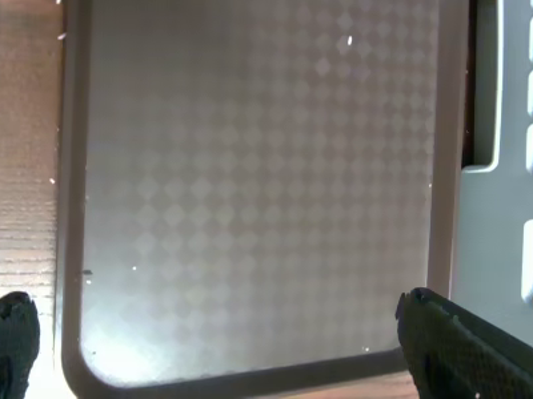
left/right distance from the fingertips to the brown serving tray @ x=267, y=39
Use a full sentence. Answer: Lining my fingers up with the brown serving tray takes a sideways move of 36 mm to the right.
Distance the end effector must still advance to draw level with the brown serving tray? Use a full sentence. Answer: Along where the gripper points, the separation between its tips and the brown serving tray is 234 mm.
